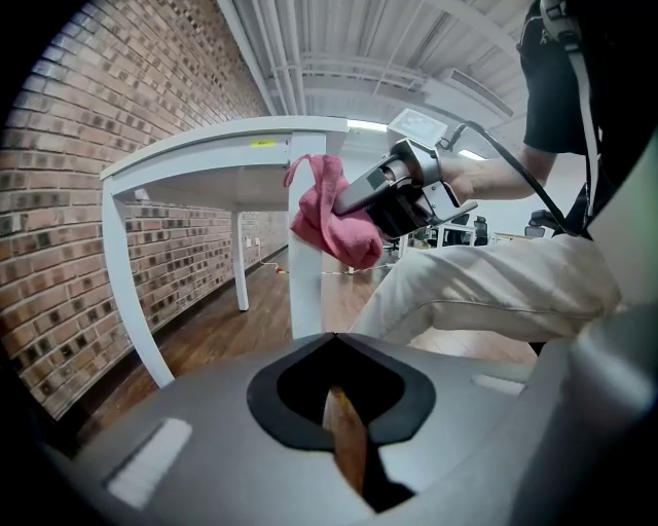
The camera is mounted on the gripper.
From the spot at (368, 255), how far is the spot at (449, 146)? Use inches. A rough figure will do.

8

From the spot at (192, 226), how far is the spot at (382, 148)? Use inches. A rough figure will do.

164

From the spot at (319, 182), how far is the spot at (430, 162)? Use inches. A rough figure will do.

5

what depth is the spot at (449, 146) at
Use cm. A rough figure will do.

17

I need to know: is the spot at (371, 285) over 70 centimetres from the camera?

yes

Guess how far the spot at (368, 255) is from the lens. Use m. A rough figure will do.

0.19

